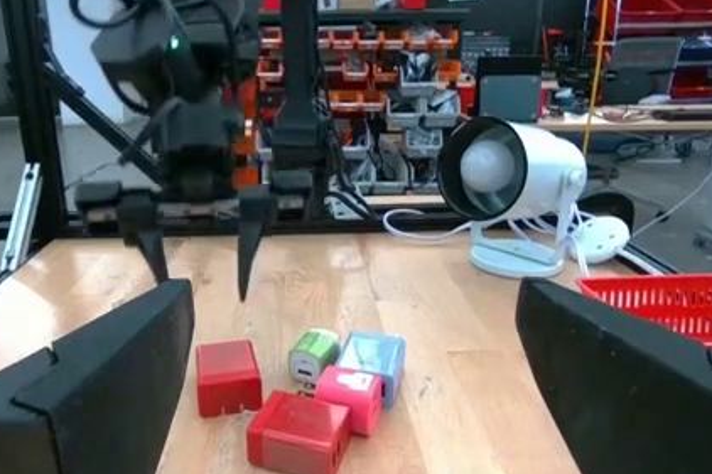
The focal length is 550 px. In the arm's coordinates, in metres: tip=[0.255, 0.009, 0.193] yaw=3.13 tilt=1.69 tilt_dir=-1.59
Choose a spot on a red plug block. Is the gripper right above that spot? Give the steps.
Red plug block: pixel (228, 375)
Where the gripper would land: below the picture
Offset right in the picture: about -0.066 m
Offset up in the picture: about 0.243 m
Picture right, in the arm's axes = (cos(yaw), sin(yaw)) = (cos(3.13), sin(3.13)) = (-1.000, 0.012)
Picture up, in the arm's axes = (-sin(yaw), cos(yaw)) = (-0.012, -1.000)
Move = offset right * picture right + offset up * picture up = -0.066 * (-1.000, 0.012) + 0.243 * (-0.012, -1.000) = (0.063, -0.244) m
New position = tip + move = (0.255, 0.009) + (0.063, -0.244) = (0.318, -0.235) m
Distance to move = sqrt(0.063^2 + (-0.244)^2) = 0.252 m
Lined up (within 0.02 m)? 0.252 >= 0.02, so no
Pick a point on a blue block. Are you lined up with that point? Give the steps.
Blue block: pixel (375, 350)
Where the gripper would land: below the picture
Offset right in the picture: about 0.042 m
Offset up in the picture: about 0.271 m
Picture right, in the arm's axes = (cos(yaw), sin(yaw)) = (cos(3.13), sin(3.13)) = (-1.000, 0.012)
Picture up, in the arm's axes = (-sin(yaw), cos(yaw)) = (-0.012, -1.000)
Move = offset right * picture right + offset up * picture up = 0.042 * (-1.000, 0.012) + 0.271 * (-0.012, -1.000) = (-0.045, -0.270) m
New position = tip + move = (0.255, 0.009) + (-0.045, -0.270) = (0.210, -0.261) m
Distance to move = sqrt((-0.045)^2 + (-0.270)^2) = 0.274 m
Lined up (within 0.02 m)? 0.274 >= 0.02, so no
